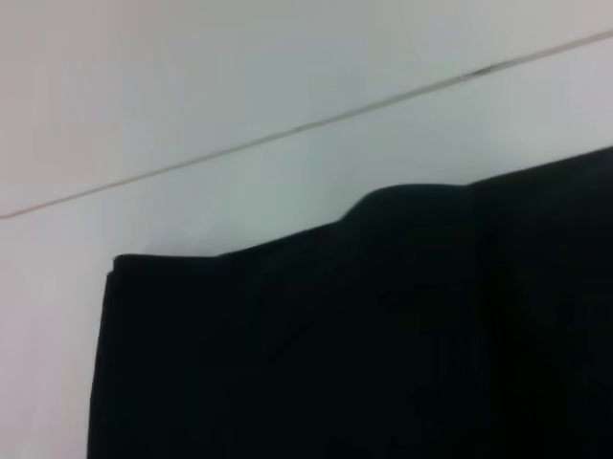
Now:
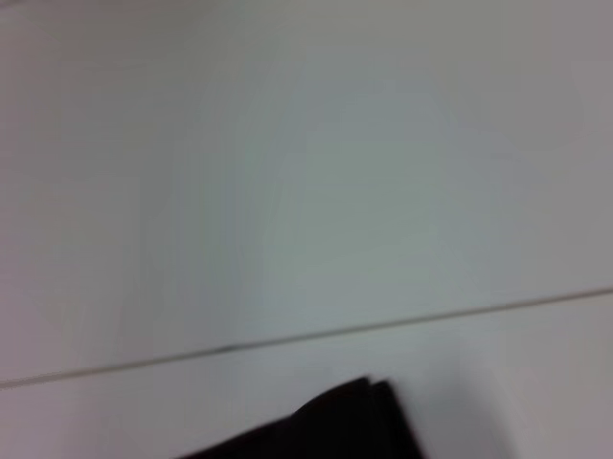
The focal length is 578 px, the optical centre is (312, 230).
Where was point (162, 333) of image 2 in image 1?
[381, 75]
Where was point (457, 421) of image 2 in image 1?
out of view
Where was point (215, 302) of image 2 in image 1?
[443, 30]
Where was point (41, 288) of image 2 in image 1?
[241, 59]
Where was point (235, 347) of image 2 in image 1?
[476, 72]
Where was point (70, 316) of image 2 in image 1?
[275, 79]
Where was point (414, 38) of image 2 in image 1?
out of view
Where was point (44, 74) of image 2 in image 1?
out of view
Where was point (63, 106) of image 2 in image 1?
out of view
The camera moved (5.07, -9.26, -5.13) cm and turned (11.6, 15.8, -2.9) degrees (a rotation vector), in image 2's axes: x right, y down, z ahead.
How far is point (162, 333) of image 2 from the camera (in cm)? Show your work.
Match in image 1: (381, 75)
Lens distortion: small
Corrected for the turn = (381, 75) rotated by (-11.6, -15.8, 2.9) degrees = (225, 195)
Disparity in y = 195 - 333 = -138 px
Pixels from centre = 195 - 230 = -35 px
Depth = (focal length × move down - pixels from centre × move ahead) / disparity = (578 × (-9.26) - (-35) × (-5.13)) / (-138) = (-5352.28 - 179.55) / (-138) = -5531.83 / (-138) = 40.1 cm
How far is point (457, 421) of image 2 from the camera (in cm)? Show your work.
Match in image 1: out of view, so can't triangulate
Depth by eye ≈ 31.1 cm
